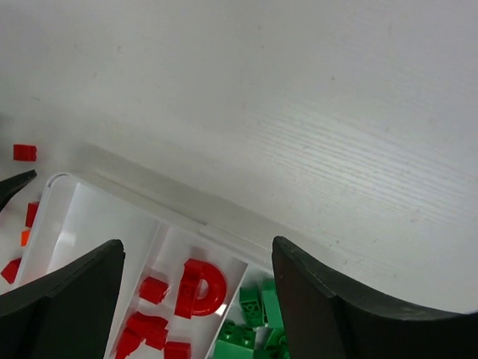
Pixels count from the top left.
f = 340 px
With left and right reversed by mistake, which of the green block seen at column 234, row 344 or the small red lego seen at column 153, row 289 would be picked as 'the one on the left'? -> the green block
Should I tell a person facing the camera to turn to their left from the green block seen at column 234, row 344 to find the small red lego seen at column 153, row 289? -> no
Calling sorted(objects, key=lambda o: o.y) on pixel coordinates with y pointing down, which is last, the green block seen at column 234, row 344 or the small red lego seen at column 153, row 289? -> the green block
